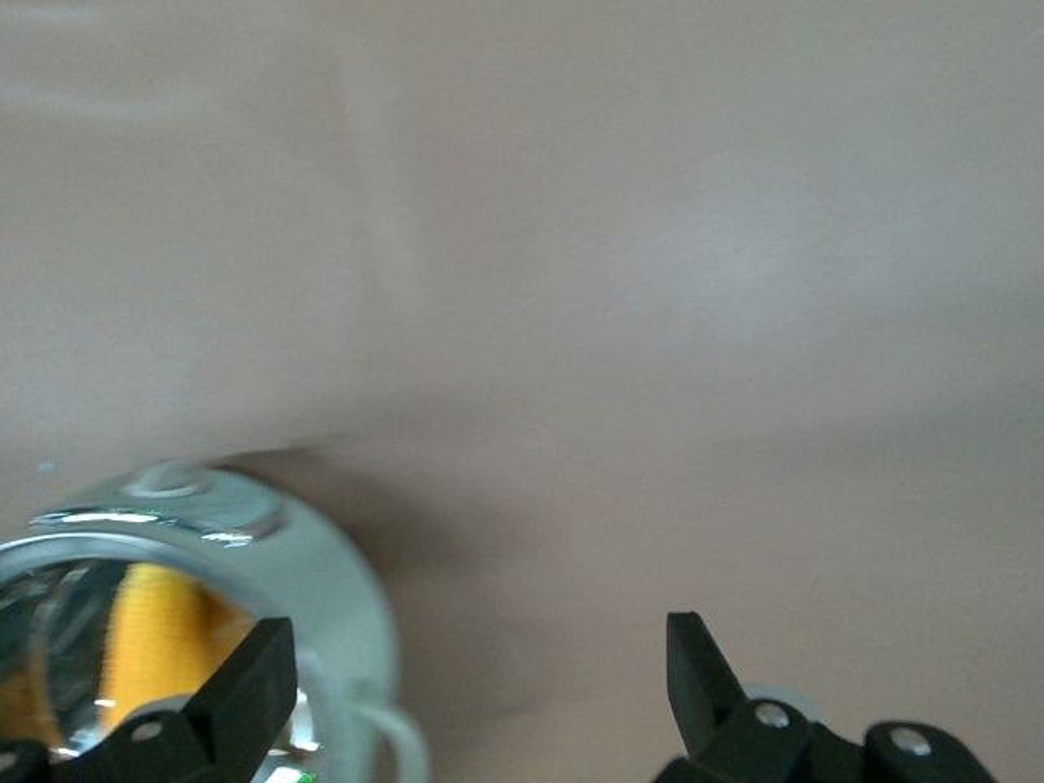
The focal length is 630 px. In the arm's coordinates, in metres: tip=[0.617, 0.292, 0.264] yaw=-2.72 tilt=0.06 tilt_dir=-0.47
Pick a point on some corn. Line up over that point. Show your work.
Corn: pixel (149, 637)
Going straight down, the gripper lands at: (519, 454)
Error right in the image: about -0.200 m
Error up in the image: about -0.082 m
Image right, in the arm's axes = (cos(yaw), sin(yaw)) = (cos(-2.72), sin(-2.72)) = (-0.912, -0.409)
Image up, in the arm's axes = (-sin(yaw), cos(yaw)) = (0.409, -0.912)
Move = error right * image right + error up * image up = -0.200 * (-0.912, -0.409) + (-0.082) * (0.409, -0.912) = (0.149, 0.157) m
New position = tip + move = (0.617, 0.292) + (0.149, 0.157) = (0.766, 0.449) m
Distance to move = sqrt(0.149^2 + 0.157^2) = 0.216 m
Lined up before the move (within 0.02 m)? 0.216 >= 0.02, so no
